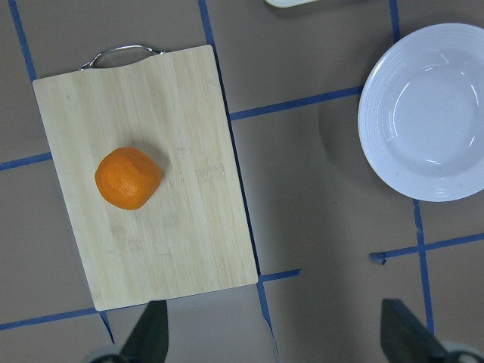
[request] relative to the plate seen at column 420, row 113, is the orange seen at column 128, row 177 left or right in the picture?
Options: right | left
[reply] left
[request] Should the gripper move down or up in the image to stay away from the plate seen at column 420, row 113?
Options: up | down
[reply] down
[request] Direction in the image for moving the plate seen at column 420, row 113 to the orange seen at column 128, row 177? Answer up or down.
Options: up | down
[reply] down
